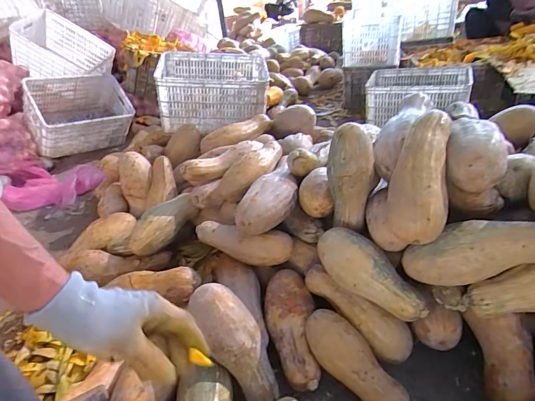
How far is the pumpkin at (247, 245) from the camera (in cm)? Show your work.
Opposite edges: (197, 237), (292, 250)
Actual size ~ 29.7 cm
Size in pixels = sqrt((292 - 197)**2 + (250 - 237)**2) = 96 px
Focal length ~ 370 px
Depth = focal length * actual size / size in pixels = 370 * 29.7 / 96 = 114.5 cm
